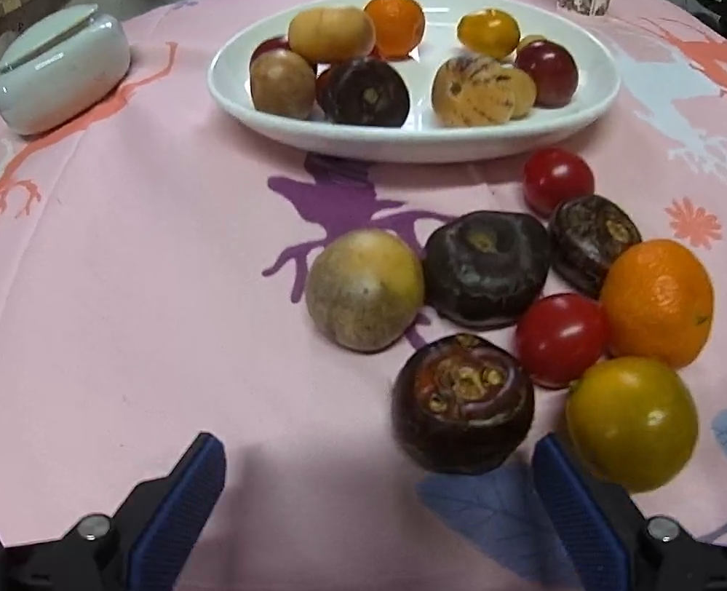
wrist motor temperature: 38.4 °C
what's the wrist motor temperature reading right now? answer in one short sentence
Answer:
the wrist motor is at 38.4 °C.
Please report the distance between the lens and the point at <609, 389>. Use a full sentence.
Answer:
The z-distance from the camera to the point at <609, 389> is 0.11 m.
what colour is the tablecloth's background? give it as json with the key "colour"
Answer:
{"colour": "pink"}
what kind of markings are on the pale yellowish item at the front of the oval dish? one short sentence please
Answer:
it has dark streaks and speckles on its skin.
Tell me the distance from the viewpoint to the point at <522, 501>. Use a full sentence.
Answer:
The depth of the point at <522, 501> is 0.12 m.
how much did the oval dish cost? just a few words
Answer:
can't tell from the photo
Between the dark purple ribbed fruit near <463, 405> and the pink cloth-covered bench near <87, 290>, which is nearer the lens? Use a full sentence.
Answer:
Of the pink cloth-covered bench near <87, 290> and the dark purple ribbed fruit near <463, 405>, the camera is closer to the dark purple ribbed fruit.
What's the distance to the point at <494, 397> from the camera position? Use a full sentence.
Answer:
Along the camera's viewing axis, the point at <494, 397> is 0.12 m out.
